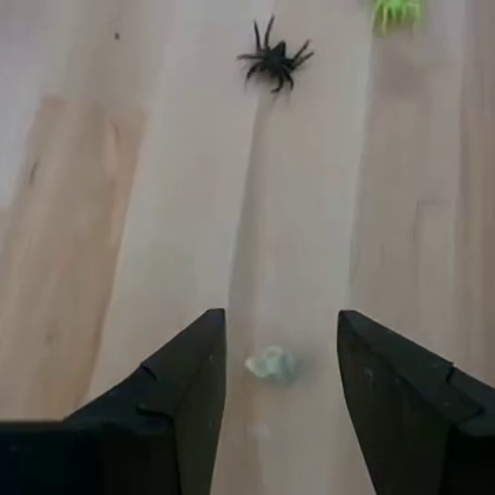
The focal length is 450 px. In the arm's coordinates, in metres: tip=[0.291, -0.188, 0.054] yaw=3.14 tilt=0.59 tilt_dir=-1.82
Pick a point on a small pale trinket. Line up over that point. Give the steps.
Small pale trinket: at (270, 363)
Spot straight below the gripper: (245, 336)
Offset right in the image ≈ 0.009 m
Offset up in the image ≈ -0.010 m
Image right, in the arm's axes = (cos(yaw), sin(yaw)) = (cos(3.14), sin(3.14)) = (-1.000, 0.002)
Image up, in the arm's axes = (-sin(yaw), cos(yaw)) = (-0.002, -1.000)
Move = offset right * image right + offset up * image up = 0.009 * (-1.000, 0.002) + (-0.010) * (-0.002, -1.000) = (-0.009, 0.010) m
New position = tip + move = (0.291, -0.188) + (-0.009, 0.010) = (0.282, -0.178) m
Length of the move = sqrt((-0.009)^2 + 0.010^2) = 0.013 m
Lined up before the move (within 0.02 m)? 0.013 < 0.02, so yes
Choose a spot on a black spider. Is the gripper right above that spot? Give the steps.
Black spider: at (274, 59)
Spot straight below the gripper: (245, 336)
Offset right in the image ≈ 0.012 m
Offset up in the image ≈ 0.116 m
Image right, in the arm's axes = (cos(yaw), sin(yaw)) = (cos(3.14), sin(3.14)) = (-1.000, 0.002)
Image up, in the arm's axes = (-sin(yaw), cos(yaw)) = (-0.002, -1.000)
Move = offset right * image right + offset up * image up = 0.012 * (-1.000, 0.002) + 0.116 * (-0.002, -1.000) = (-0.012, -0.116) m
New position = tip + move = (0.291, -0.188) + (-0.012, -0.116) = (0.279, -0.304) m
Length of the move = sqrt((-0.012)^2 + (-0.116)^2) = 0.117 m
Lined up (within 0.02 m)? 0.117 >= 0.02, so no
